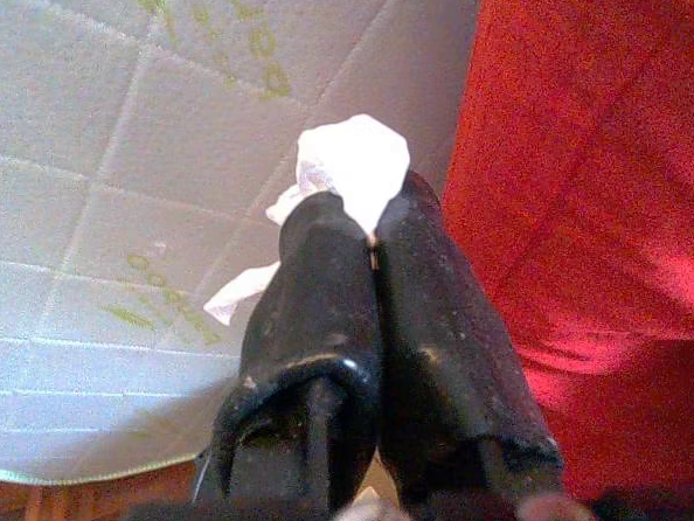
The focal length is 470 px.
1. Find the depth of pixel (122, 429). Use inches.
24.0 inches
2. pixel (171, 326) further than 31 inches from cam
no
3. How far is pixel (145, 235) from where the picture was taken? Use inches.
13.6 inches
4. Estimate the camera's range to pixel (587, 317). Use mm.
236 millimetres
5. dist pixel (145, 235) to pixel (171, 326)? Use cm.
12.9 centimetres
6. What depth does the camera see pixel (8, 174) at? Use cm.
28.1 centimetres
